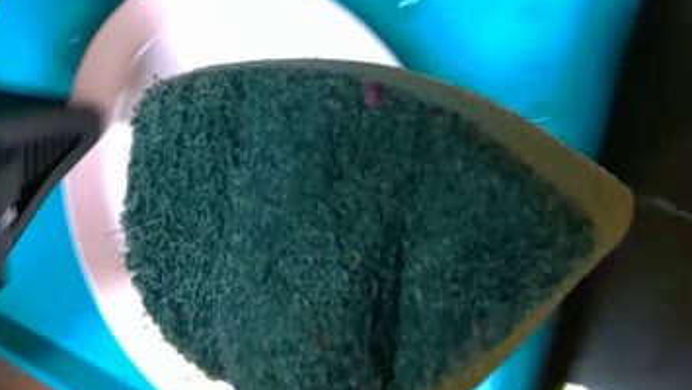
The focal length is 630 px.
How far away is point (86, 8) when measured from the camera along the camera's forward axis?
26.9cm

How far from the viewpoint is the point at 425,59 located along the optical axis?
0.202 m

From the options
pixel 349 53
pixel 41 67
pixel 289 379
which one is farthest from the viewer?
pixel 41 67

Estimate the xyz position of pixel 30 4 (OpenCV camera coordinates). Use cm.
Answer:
(-15.0, -9.1, 28.7)

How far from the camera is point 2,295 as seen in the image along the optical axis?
363 mm

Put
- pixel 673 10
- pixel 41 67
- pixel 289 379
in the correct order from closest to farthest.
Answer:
pixel 289 379, pixel 673 10, pixel 41 67

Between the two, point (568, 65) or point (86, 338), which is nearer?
point (568, 65)

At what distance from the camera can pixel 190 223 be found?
0.259ft

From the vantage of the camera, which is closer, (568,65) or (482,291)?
(482,291)

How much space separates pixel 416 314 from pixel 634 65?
0.425 ft

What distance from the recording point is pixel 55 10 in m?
0.279

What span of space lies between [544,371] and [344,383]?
15.4cm

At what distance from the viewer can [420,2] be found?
0.198 m

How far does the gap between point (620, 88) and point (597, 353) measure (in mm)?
79

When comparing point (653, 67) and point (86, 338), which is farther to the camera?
point (86, 338)

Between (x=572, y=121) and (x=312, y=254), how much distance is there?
0.436 feet

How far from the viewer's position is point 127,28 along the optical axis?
0.812 feet

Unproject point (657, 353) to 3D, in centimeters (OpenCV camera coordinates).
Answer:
(8.9, 4.5, 18.9)

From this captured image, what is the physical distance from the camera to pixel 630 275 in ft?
0.611

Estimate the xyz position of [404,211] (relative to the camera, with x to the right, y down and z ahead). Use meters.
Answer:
(0.007, 0.002, 0.075)

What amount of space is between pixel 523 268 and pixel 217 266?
3.6 cm

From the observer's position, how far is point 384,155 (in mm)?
76

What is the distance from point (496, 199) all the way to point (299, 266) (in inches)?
0.95
